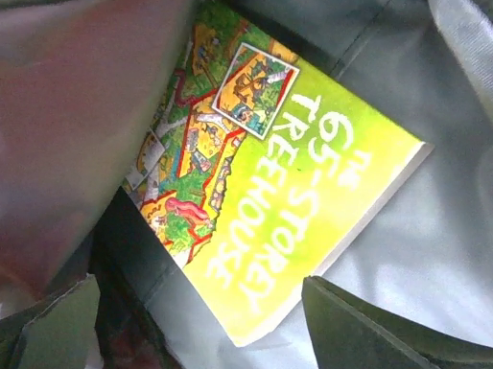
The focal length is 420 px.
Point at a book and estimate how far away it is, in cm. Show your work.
Location: (274, 163)
Edges: (182, 268), (318, 70)
Apparent span = sqrt((318 - 182)^2 + (268 - 70)^2) = 240 px
Physical span: about 12.8 cm
Distance from the camera = focal length * physical span / apparent span = 420 * 12.8 / 240 = 22.4 cm
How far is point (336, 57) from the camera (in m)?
0.206
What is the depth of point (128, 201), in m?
0.301
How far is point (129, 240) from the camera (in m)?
0.302
